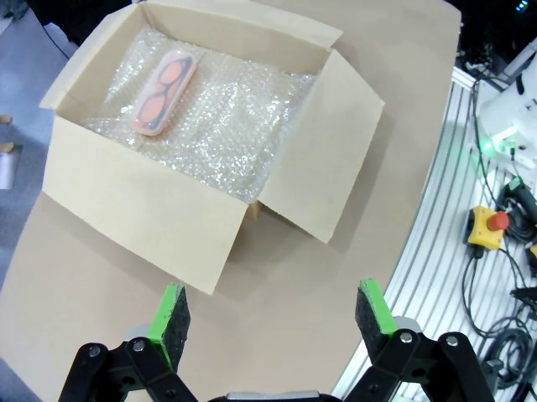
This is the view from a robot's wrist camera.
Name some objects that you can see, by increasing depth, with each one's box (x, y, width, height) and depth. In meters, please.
open cardboard box: [41, 0, 342, 294]; 0.357 m
bubble wrap: [82, 25, 233, 179]; 0.458 m

